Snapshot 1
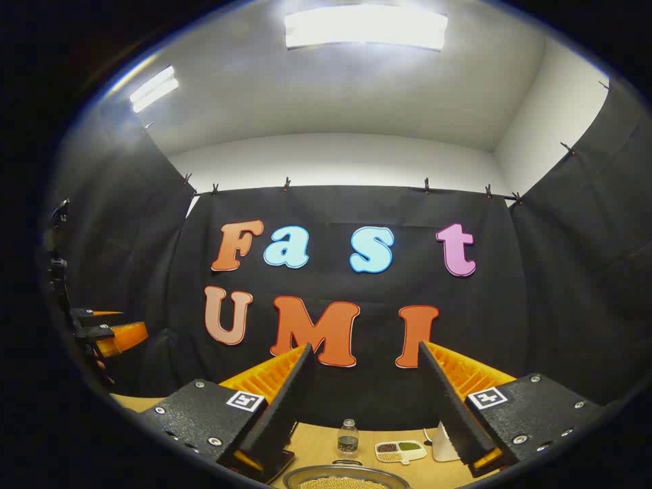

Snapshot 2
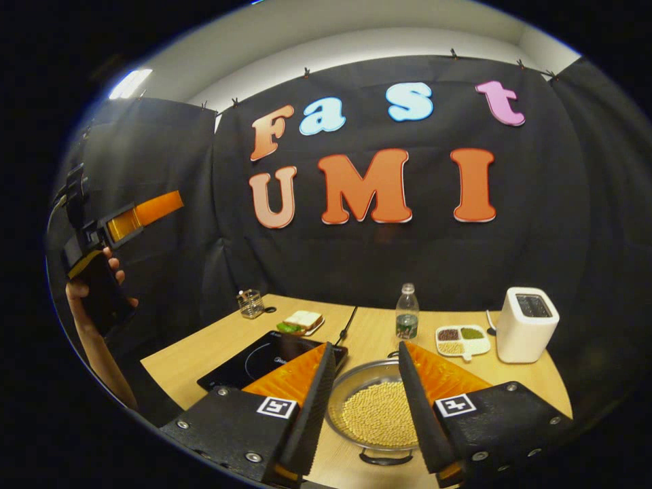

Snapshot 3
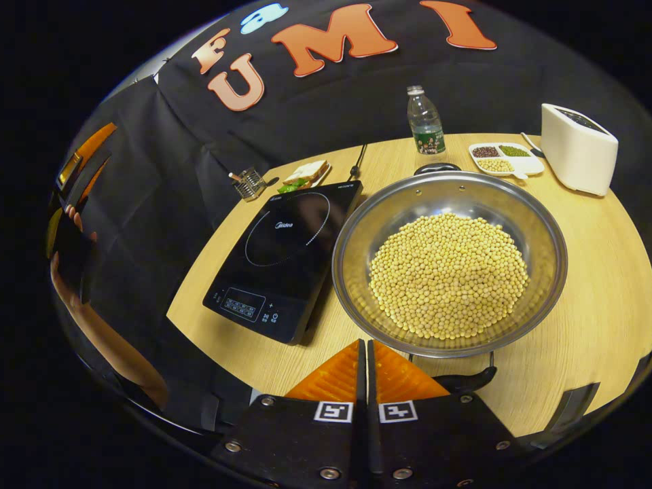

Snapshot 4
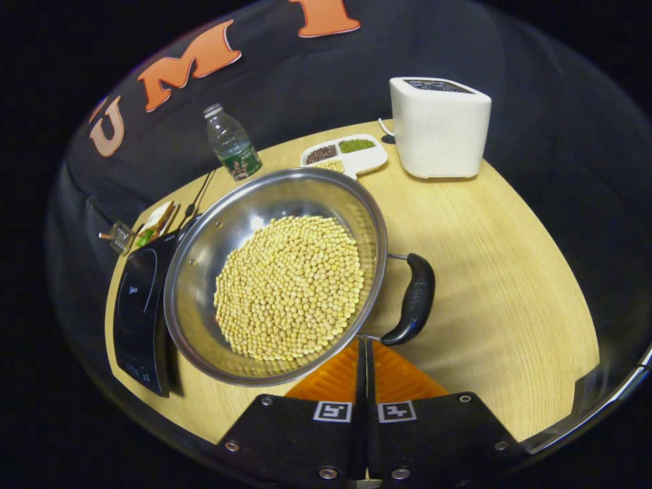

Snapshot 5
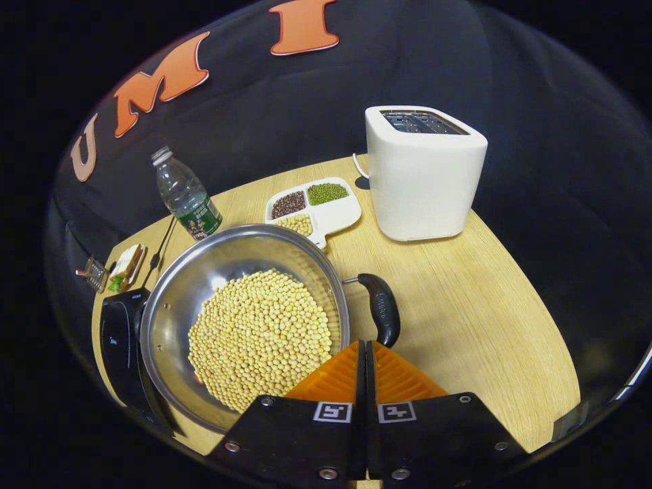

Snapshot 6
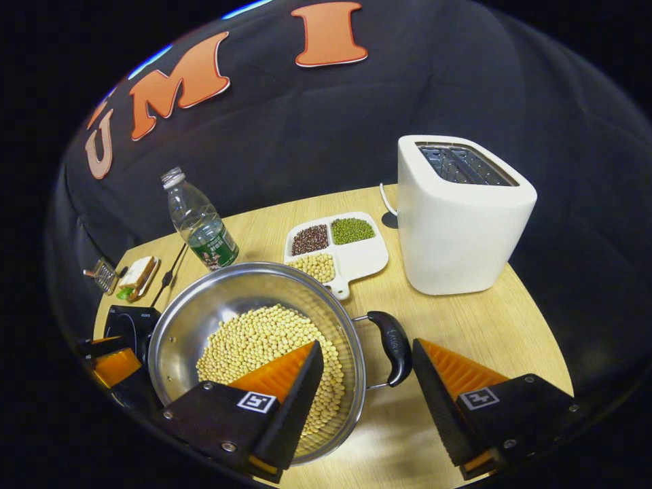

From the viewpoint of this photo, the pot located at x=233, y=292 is 26.4 cm away.
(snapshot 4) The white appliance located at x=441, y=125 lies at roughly 21.0 cm from the camera.
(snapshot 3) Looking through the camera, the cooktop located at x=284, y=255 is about 32.7 cm away.
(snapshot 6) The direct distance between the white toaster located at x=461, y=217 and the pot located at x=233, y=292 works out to 27.7 cm.
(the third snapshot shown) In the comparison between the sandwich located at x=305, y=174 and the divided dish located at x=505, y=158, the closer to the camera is the divided dish.
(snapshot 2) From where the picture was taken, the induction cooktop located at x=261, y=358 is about 43.4 cm away.
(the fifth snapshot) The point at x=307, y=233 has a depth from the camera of 32.2 cm.
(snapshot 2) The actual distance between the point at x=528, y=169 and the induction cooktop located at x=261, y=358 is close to 105.2 cm.
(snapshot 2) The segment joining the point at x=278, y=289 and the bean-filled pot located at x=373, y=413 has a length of 86.2 cm.
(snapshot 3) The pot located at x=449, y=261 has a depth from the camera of 22.3 cm.
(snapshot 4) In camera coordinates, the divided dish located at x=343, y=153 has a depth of 40.0 cm.
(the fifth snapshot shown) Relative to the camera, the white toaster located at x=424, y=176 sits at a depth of 19.6 cm.
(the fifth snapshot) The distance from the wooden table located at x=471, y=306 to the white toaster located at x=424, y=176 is 17.1 cm.
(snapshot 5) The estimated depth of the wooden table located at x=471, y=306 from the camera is 19.1 cm.
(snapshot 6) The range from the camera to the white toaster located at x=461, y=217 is 15.6 cm.
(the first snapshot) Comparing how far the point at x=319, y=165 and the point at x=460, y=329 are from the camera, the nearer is the point at x=460, y=329.
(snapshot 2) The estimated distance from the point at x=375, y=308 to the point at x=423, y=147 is 75.0 cm.
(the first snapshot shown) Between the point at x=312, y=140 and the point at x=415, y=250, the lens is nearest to the point at x=415, y=250.
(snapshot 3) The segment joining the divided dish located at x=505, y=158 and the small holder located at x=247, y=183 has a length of 73.3 cm.
